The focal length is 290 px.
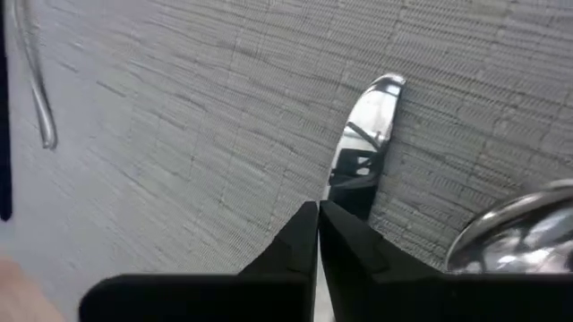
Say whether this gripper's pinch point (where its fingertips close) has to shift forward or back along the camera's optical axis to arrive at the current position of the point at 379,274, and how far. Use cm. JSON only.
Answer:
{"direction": "back", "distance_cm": 5.3}

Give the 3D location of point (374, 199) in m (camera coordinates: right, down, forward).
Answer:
(0.033, 0.014, 0.110)

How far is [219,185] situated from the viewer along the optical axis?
147mm

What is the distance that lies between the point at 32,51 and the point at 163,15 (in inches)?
5.76

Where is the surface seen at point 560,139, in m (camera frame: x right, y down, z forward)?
(0.079, -0.007, 0.084)

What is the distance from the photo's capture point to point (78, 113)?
199mm

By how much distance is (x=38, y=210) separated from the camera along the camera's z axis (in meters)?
0.250

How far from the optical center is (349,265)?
6.9 centimetres

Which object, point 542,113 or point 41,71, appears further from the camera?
point 41,71

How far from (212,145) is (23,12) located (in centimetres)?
20.4

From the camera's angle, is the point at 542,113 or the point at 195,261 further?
the point at 195,261

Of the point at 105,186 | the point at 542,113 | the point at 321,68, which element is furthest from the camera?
the point at 105,186

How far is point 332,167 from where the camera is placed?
0.114 meters

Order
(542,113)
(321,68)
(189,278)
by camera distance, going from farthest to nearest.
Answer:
(321,68)
(542,113)
(189,278)

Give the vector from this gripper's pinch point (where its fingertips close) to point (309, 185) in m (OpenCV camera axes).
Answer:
(-0.002, -0.009, 0.014)

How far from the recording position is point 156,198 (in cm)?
17.1

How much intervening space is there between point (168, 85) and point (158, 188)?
6.0cm

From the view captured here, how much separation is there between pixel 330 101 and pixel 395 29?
0.109ft

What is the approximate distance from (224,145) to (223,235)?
47 millimetres

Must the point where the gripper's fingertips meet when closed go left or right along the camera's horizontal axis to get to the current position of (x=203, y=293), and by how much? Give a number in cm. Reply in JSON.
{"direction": "left", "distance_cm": 2.1}

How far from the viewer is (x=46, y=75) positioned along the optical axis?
21.3cm

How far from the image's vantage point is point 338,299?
79 millimetres

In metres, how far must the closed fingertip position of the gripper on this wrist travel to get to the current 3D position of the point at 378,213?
0.024

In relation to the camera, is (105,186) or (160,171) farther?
(105,186)

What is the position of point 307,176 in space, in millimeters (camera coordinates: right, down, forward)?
(8, 6, 123)

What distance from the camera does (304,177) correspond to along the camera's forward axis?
12.3 cm

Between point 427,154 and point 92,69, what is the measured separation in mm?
202
